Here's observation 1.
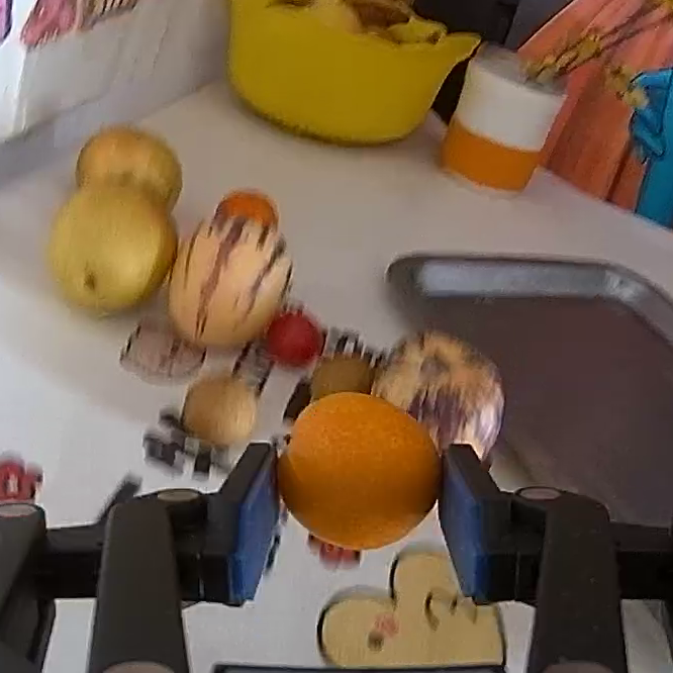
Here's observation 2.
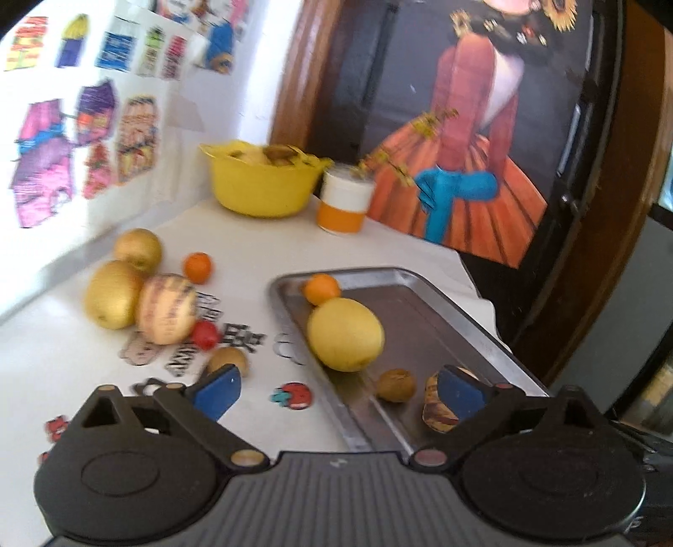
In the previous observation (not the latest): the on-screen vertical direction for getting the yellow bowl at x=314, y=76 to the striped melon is down
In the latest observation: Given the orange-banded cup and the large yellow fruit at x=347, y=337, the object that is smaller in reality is the large yellow fruit.
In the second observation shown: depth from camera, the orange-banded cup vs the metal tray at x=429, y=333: farther
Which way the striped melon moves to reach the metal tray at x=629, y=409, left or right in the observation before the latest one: right.
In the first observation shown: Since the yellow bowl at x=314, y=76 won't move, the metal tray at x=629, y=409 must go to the left in the image to meet it.
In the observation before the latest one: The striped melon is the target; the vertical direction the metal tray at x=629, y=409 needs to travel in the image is up.
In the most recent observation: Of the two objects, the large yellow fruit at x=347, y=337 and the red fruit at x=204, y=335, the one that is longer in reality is the large yellow fruit.
